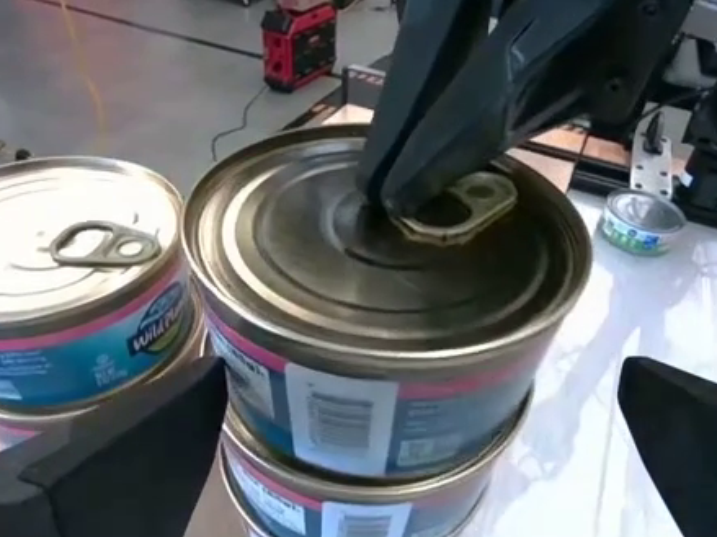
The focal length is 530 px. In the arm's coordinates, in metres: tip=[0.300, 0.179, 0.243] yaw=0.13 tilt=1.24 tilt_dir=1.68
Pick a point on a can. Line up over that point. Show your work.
Can: at (26, 266)
Where the gripper would land: (427, 379)
Gap right in the image ≈ -0.112 m
Gap up in the image ≈ 0.049 m
Image right, in the arm's axes = (cos(yaw), sin(yaw)) = (cos(0.13), sin(0.13)) = (0.992, 0.130)
Image up, in the arm's axes = (-sin(yaw), cos(yaw)) = (-0.130, 0.992)
Move = gap right × image right + gap up × image up = -0.112 × (0.992, 0.130) + 0.049 × (-0.130, 0.992) = (-0.117, 0.034) m
Target = tip + move = (0.300, 0.179) + (-0.117, 0.034) = (0.183, 0.213) m
Distance to move = √((-0.117)² + 0.034²) = 0.122 m
Lined up before the move (within 0.02 m)? 0.122 ≥ 0.02, so no
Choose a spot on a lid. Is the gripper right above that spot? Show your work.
Lid: at (38, 234)
Where the gripper would land: (427, 379)
Gap right in the image ≈ -0.116 m
Gap up in the image ≈ 0.065 m
Image right, in the arm's axes = (cos(yaw), sin(yaw)) = (cos(0.13), sin(0.13)) = (0.992, 0.130)
Image up, in the arm's axes = (-sin(yaw), cos(yaw)) = (-0.130, 0.992)
Move = gap right × image right + gap up × image up = -0.116 × (0.992, 0.130) + 0.065 × (-0.130, 0.992) = (-0.124, 0.049) m
Target = tip + move = (0.300, 0.179) + (-0.124, 0.049) = (0.176, 0.228) m
Distance to move = √((-0.124)² + 0.049²) = 0.133 m
Lined up (within 0.02 m)? 0.133 ≥ 0.02, so no
